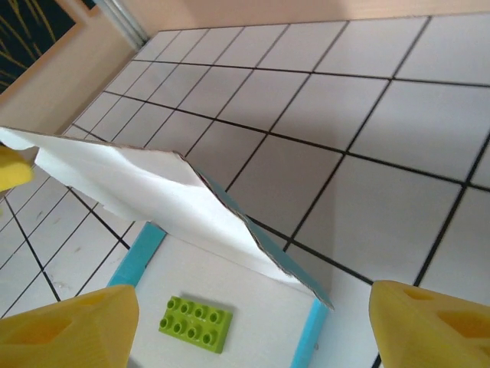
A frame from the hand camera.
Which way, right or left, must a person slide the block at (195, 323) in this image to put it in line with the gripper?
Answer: right
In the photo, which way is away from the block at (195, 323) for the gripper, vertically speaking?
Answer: up
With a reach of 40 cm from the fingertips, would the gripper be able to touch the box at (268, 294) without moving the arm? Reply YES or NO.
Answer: YES.
